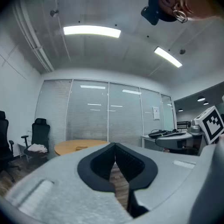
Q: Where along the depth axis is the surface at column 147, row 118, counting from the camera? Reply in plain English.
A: From the lens, the surface at column 147, row 118 is about 2053 mm away.
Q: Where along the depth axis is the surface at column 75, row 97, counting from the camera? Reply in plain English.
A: From the lens, the surface at column 75, row 97 is about 1700 mm away.
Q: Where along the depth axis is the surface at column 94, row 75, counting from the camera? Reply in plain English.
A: From the lens, the surface at column 94, row 75 is about 1938 mm away.
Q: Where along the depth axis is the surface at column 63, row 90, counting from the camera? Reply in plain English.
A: From the lens, the surface at column 63, row 90 is about 1651 mm away.
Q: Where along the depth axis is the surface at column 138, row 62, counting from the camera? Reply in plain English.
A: From the lens, the surface at column 138, row 62 is about 2351 mm away.
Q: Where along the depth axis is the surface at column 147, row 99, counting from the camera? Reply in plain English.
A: From the lens, the surface at column 147, row 99 is about 2196 mm away.
